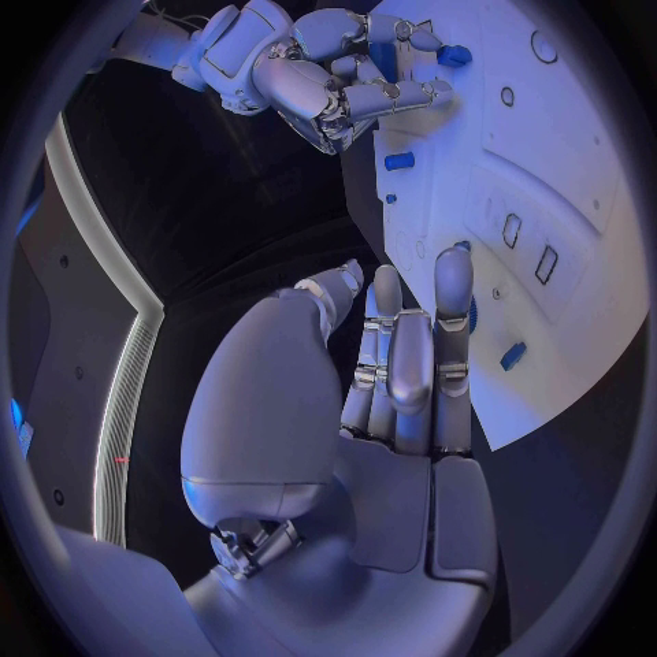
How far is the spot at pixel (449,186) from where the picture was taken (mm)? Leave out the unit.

162

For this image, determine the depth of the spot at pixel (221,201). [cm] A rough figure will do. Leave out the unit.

80

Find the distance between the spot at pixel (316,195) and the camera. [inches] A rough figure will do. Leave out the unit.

34

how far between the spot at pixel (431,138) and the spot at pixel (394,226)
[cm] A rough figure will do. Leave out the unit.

17

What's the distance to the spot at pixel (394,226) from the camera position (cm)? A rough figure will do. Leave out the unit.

32

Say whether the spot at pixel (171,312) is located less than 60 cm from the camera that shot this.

no

